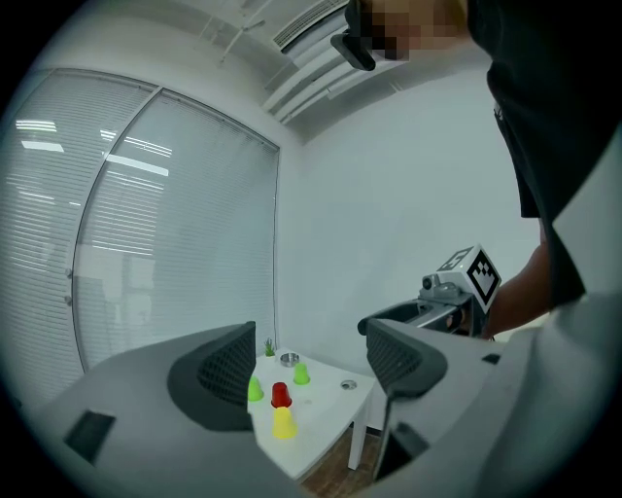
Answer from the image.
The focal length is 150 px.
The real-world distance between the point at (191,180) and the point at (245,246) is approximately 47.8cm.
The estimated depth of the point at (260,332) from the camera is 79.5cm.
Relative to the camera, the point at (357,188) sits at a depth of 96.0cm.
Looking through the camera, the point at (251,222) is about 87.6cm away.
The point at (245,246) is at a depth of 82.3cm.
